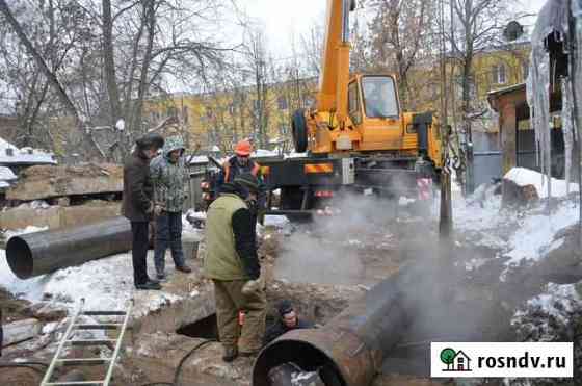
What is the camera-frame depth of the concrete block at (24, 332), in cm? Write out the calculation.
Edges: (3, 335), (41, 326)
Physical size across the view ≈ 37.8 cm
Size in pixels = √((41 − 3)² + (335 − 326)²) = 39 px
Focal length ≈ 460 px
Depth = focal length × physical size ÷ size in pixels = 460 × 37.8 ÷ 39 = 445.8 cm
